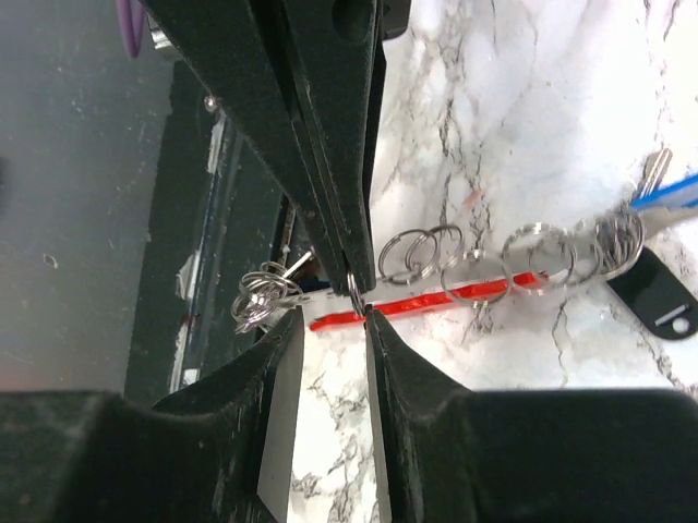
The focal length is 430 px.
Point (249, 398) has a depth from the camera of 77 mm.
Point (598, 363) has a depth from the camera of 199 mm.
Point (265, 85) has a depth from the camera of 87 mm.
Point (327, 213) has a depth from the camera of 112 mm.
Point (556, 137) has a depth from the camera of 206 mm.
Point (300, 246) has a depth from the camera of 284 mm.
